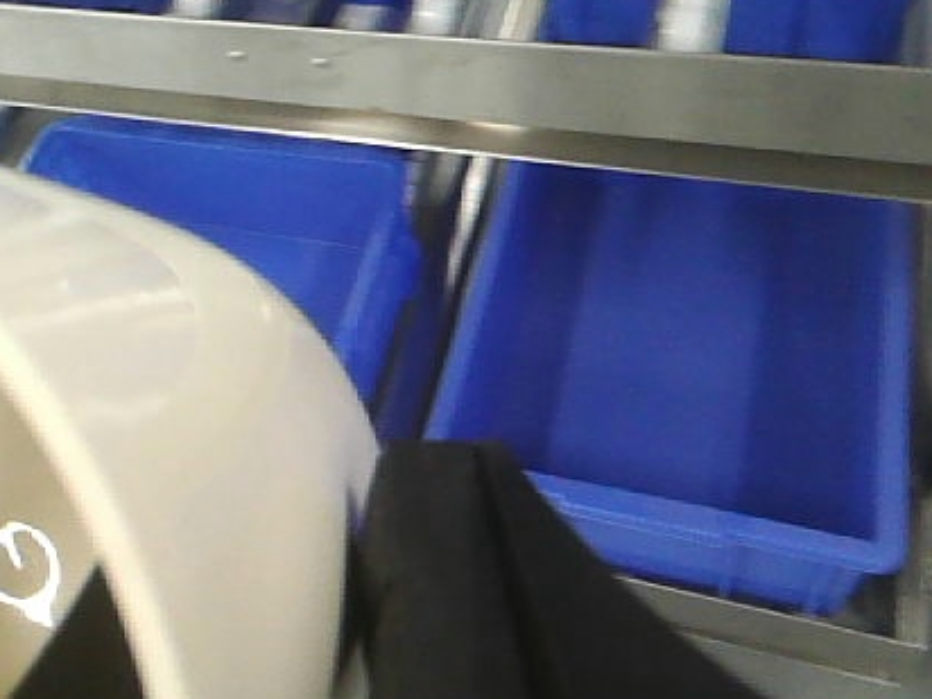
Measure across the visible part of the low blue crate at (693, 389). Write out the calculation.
Actual size ≈ 36.4 cm
Endpoints: (449, 362), (907, 413)
Size in the image = √((907 - 449)² + (413 - 362)²) = 461 px
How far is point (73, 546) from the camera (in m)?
0.172
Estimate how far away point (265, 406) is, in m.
0.104
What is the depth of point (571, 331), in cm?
116.4
